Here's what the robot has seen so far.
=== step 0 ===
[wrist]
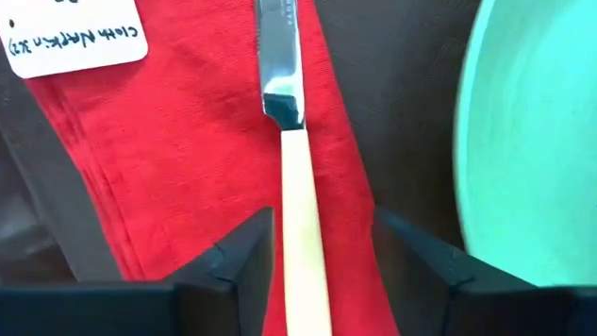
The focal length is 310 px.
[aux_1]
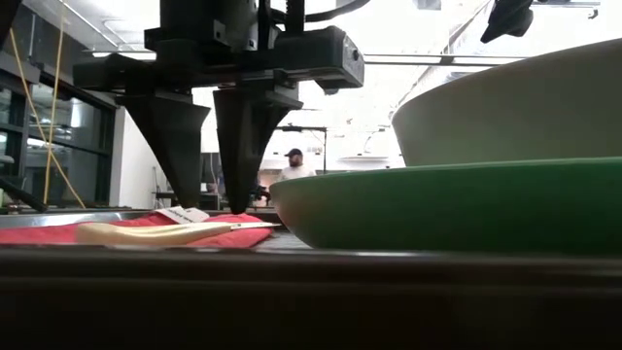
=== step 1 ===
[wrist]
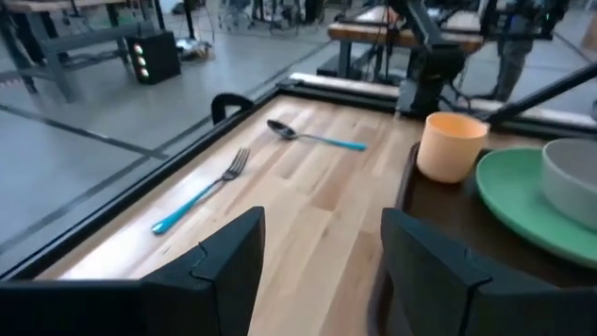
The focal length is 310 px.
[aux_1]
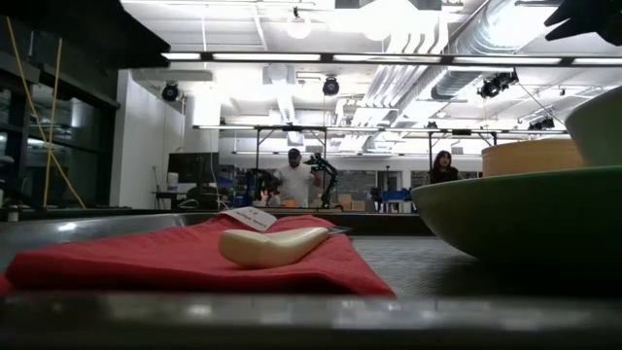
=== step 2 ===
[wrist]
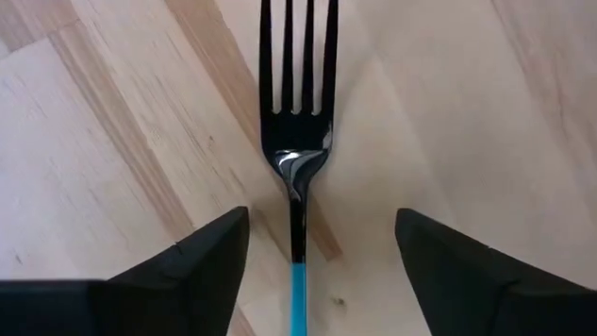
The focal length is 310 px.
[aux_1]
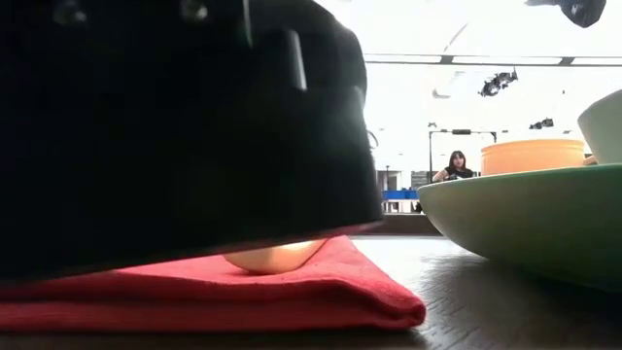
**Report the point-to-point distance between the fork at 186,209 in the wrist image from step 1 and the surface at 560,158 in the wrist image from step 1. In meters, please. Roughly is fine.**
0.56 m.

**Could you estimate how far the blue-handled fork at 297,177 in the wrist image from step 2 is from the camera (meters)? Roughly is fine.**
0.11 m.

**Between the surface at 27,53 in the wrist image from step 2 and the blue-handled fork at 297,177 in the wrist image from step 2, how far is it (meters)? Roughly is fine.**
0.10 m.

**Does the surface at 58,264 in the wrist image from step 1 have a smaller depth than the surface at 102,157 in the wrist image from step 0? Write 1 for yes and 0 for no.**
0

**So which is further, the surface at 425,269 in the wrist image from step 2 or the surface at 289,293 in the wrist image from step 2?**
The surface at 289,293 in the wrist image from step 2.

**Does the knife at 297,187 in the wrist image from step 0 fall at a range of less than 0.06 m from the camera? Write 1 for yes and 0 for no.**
0

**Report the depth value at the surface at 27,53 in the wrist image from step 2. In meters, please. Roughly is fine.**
0.11 m.

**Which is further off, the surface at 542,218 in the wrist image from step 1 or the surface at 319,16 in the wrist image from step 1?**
The surface at 319,16 in the wrist image from step 1.

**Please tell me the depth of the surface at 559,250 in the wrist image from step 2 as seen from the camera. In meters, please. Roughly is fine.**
0.12 m.

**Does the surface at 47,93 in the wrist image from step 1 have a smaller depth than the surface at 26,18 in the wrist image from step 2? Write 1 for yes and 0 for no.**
0

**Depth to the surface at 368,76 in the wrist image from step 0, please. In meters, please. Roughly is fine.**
0.13 m.

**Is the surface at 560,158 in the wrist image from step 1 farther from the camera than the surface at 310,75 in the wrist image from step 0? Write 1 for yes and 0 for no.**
1

